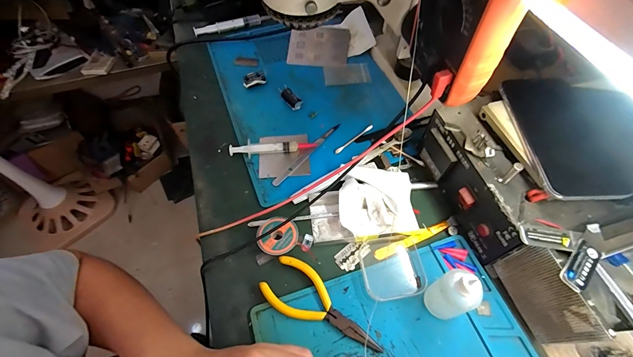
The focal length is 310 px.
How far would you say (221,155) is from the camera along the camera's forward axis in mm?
417

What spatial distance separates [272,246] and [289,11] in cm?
24.8

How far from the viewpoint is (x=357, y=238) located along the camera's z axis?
0.34 m

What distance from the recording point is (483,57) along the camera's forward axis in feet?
0.75

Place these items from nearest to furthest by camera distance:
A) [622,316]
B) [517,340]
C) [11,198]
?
[622,316]
[517,340]
[11,198]

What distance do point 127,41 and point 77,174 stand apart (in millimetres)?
669

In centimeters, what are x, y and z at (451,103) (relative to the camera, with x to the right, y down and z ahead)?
(12.1, -6.7, 27.6)

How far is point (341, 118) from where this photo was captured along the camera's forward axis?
0.45 meters

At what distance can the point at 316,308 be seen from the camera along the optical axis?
1.024 feet

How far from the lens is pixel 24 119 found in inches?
45.09

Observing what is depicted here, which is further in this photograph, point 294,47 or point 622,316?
point 294,47

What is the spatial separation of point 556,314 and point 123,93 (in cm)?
173.7

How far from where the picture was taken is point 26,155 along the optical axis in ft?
3.83

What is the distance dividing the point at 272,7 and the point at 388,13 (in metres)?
0.13

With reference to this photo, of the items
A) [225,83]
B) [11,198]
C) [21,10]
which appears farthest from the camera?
[11,198]

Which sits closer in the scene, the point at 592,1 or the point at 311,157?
the point at 592,1

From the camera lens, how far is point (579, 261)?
0.808 feet

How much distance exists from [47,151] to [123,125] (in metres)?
0.29

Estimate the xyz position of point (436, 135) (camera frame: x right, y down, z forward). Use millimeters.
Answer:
(136, -48, 346)

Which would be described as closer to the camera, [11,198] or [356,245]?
[356,245]

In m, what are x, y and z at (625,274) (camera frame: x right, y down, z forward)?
(0.333, 0.103, 0.330)

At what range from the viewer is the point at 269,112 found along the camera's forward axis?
0.45 m

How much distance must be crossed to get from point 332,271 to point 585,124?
0.32m
